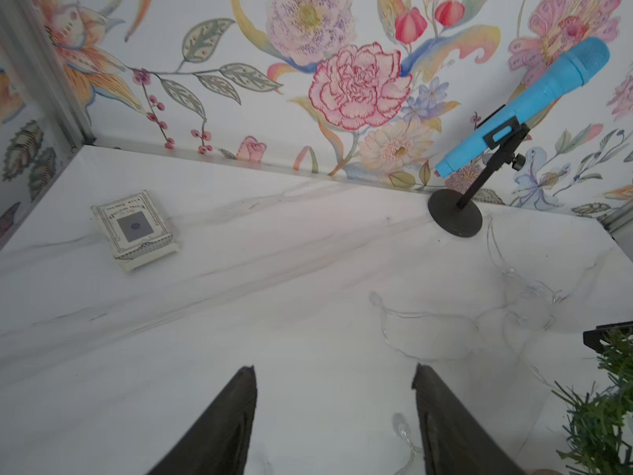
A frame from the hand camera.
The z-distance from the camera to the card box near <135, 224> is 35.7 cm.
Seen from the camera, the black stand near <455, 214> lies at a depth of 49.2 cm.
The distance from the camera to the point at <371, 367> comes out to 32.3 cm.
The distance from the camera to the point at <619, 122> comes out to 44.5 cm.
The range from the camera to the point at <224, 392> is 8.3 cm.
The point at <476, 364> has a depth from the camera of 34.8 cm.
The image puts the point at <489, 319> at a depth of 39.3 cm.
